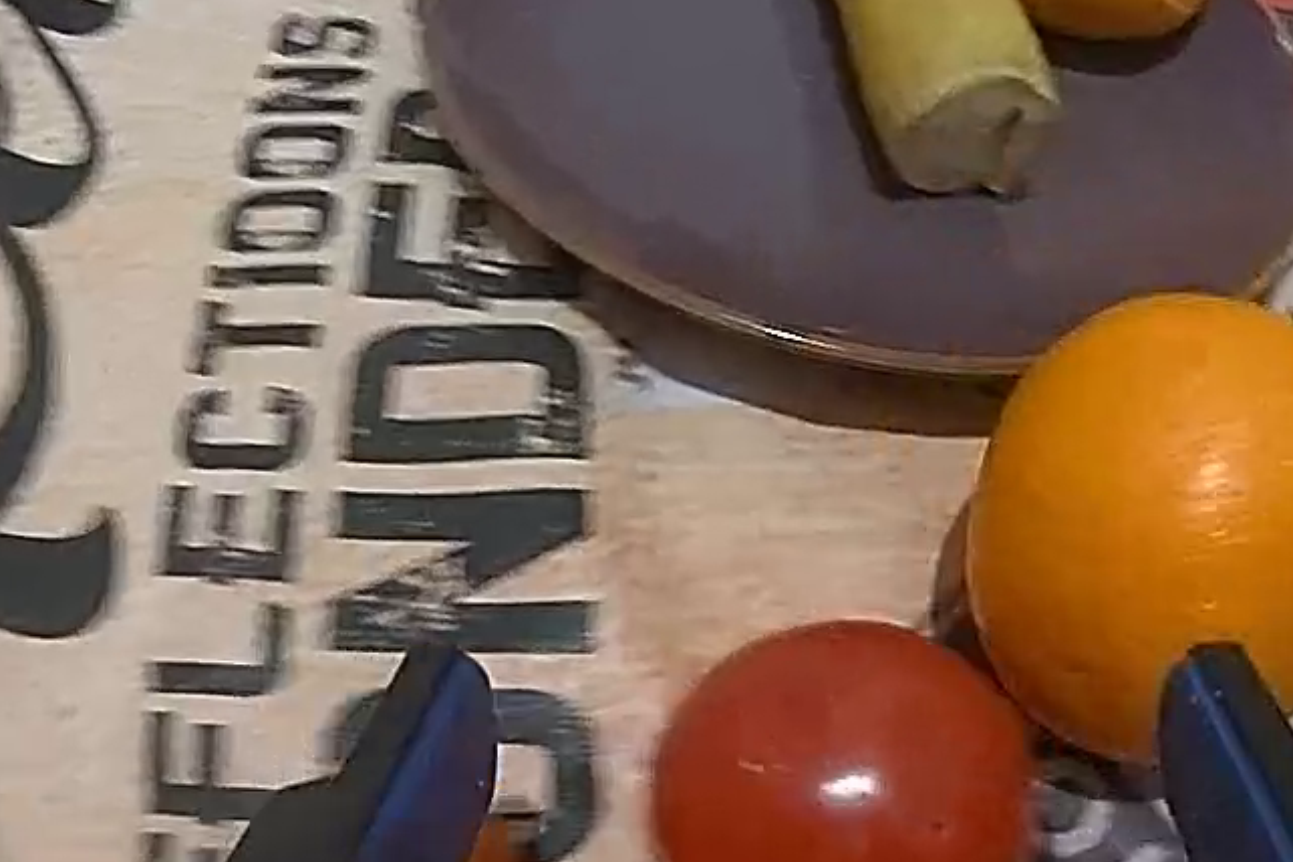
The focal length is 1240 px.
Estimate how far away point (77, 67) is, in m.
0.228
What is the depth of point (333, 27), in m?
0.249
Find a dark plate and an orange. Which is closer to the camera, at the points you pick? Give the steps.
Dark plate: pixel (633, 45), depth: about 25.1 cm
Orange: pixel (1183, 480), depth: about 14.9 cm
Compare the depths: 14.9 < 25.1
Closer: orange
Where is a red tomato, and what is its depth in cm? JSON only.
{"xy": [834, 780], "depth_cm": 13.6}
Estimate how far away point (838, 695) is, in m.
0.142
